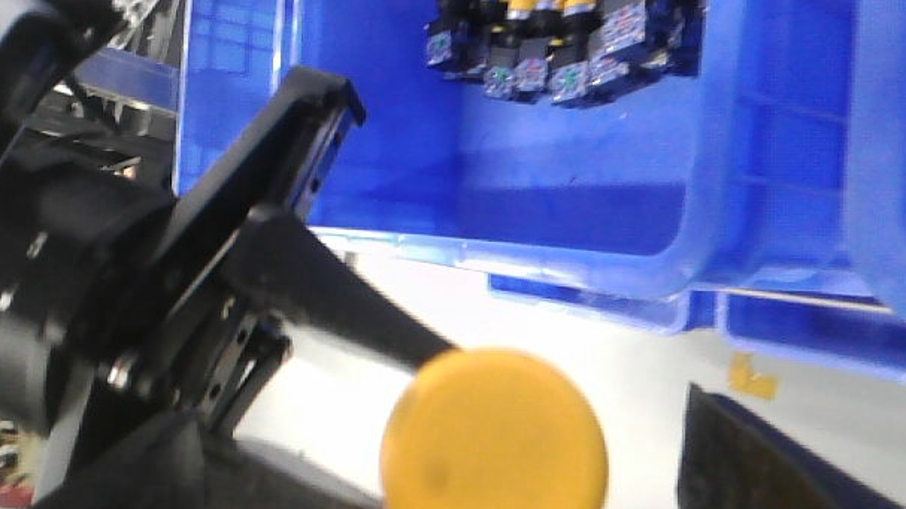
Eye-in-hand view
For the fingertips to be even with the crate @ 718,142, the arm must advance 11.7 centimetres.
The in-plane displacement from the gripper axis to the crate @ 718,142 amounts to 8.5 centimetres to the right and 2.6 centimetres up.
